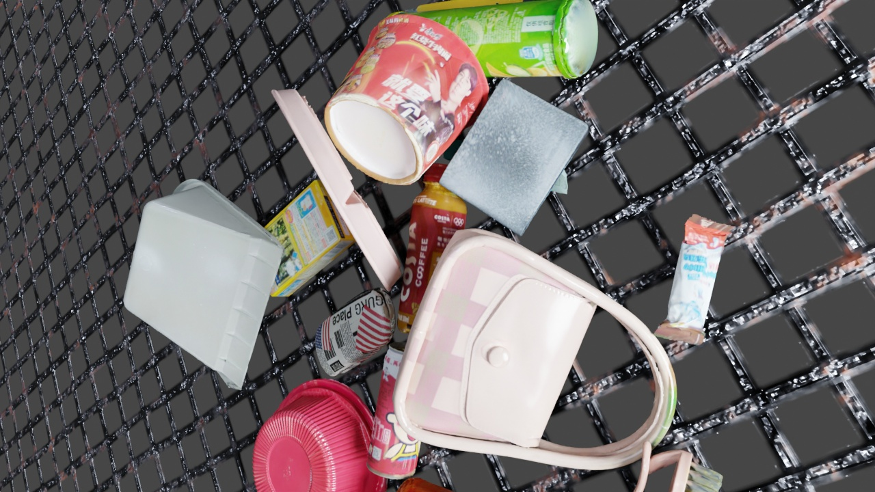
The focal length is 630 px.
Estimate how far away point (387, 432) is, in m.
0.638
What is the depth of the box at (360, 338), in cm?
69.9
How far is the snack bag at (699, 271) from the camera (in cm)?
51.0
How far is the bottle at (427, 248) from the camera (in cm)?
64.6
